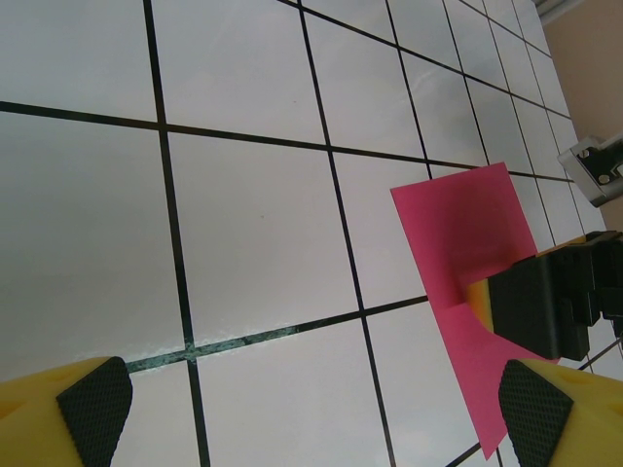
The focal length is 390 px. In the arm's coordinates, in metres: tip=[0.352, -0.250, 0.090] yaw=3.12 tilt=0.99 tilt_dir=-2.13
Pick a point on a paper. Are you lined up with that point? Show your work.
Paper: pixel (463, 221)
Where the gripper would land, going straight down: (191, 374)
Error right in the image ≈ 0.209 m
Error up in the image ≈ 0.115 m
Image right, in the arm's axes = (cos(yaw), sin(yaw)) = (cos(3.12), sin(3.12)) = (-1.000, 0.022)
Image up, in the arm's axes = (-sin(yaw), cos(yaw)) = (-0.022, -1.000)
Move = error right × image right + error up × image up = 0.209 × (-1.000, 0.022) + 0.115 × (-0.022, -1.000) = (-0.212, -0.110) m
Goal = tip + move = (0.352, -0.250) + (-0.212, -0.110) = (0.140, -0.360) m
Length of the move = √((-0.212)² + (-0.110)²) = 0.239 m
Lined up (within 0.02 m)? 0.239 ≥ 0.02, so no
